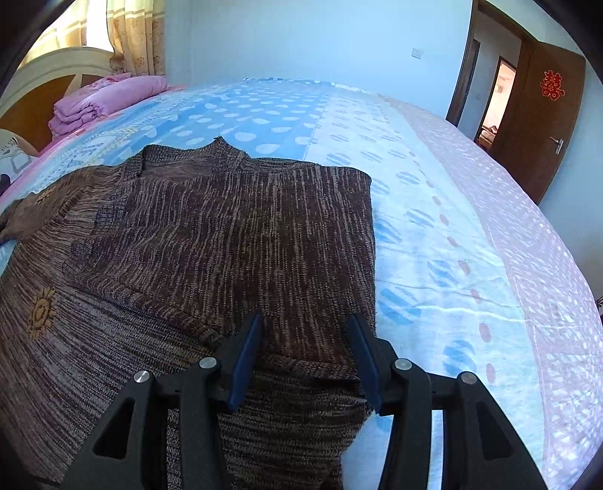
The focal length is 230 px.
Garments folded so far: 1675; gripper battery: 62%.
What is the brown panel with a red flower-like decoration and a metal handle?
An open door
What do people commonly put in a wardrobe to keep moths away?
Mothballs or cedar blocks
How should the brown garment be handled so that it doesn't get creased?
Smooth it flat, then fold neatly
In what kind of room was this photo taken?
Bedroom
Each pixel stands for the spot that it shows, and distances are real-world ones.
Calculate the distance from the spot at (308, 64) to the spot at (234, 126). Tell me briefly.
approx 180.4 cm
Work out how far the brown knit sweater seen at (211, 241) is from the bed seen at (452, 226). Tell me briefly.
Best guess: 22.3 cm.
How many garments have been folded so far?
So far, 1675 garments have been folded.
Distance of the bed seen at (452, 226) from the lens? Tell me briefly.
Its depth is about 20.3 cm.
